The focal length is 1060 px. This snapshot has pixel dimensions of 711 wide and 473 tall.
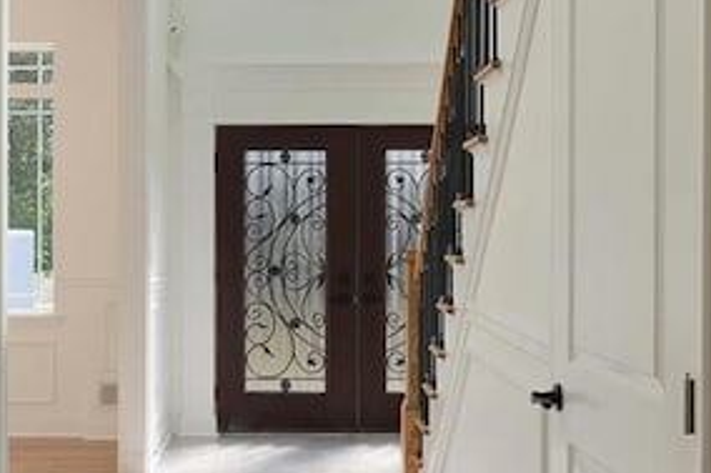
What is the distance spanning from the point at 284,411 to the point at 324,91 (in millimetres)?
2130

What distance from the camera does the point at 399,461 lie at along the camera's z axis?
6.12m

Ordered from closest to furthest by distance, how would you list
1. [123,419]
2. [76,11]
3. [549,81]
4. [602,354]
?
[602,354], [549,81], [123,419], [76,11]

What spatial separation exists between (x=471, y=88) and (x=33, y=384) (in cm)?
402

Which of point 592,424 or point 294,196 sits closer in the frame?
point 592,424

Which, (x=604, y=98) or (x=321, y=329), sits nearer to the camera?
(x=604, y=98)

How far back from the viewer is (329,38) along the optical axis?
7063 mm

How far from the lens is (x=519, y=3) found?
3074 mm

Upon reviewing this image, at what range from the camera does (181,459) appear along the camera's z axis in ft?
20.4

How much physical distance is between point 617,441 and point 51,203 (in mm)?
5409

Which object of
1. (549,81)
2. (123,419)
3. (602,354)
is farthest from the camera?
(123,419)

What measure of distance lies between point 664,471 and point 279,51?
547cm

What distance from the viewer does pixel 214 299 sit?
691 cm

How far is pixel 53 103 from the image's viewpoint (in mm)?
6736

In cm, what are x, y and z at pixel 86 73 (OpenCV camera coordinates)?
(-173, -105, 671)

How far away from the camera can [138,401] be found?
5.68m

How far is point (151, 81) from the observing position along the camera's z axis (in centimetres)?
598

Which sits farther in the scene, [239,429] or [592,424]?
[239,429]

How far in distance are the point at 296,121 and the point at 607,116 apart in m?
4.83

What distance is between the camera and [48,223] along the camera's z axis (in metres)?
6.93

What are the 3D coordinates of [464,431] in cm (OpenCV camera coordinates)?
(40, 73, 400)

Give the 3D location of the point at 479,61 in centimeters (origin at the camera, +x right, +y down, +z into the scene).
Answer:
(43, -62, 380)

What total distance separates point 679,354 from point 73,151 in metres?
5.46
